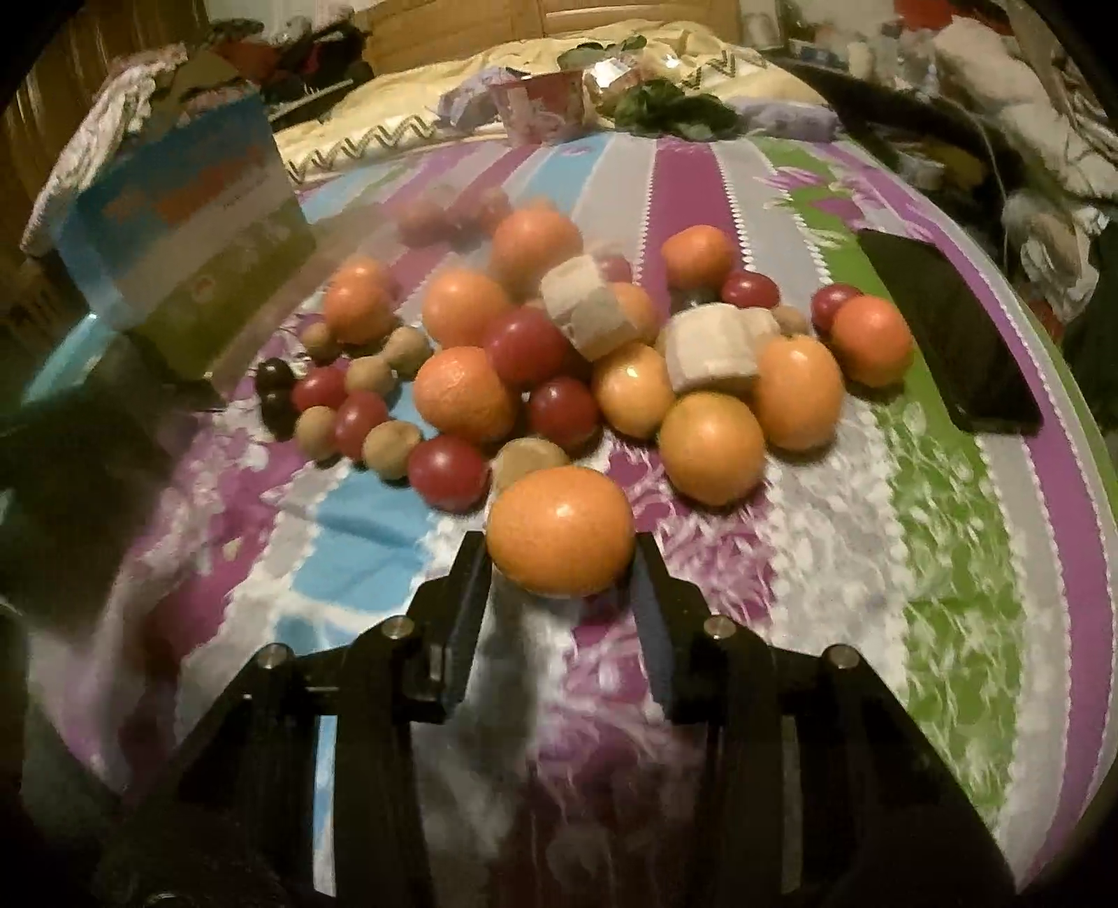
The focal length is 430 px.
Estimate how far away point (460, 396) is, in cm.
15.1
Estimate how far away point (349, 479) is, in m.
0.178
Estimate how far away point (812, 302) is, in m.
0.173
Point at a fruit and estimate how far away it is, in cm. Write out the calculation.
Pixel: (448, 471)
Edges: (419, 443), (479, 503)
Span in the image = √((479 − 419)² + (503 − 443)²) = 85 px
Real span ≈ 3.2 cm
Depth = focal length × real span ÷ span in the image = 430 × 3.2 ÷ 85 = 16.2 cm
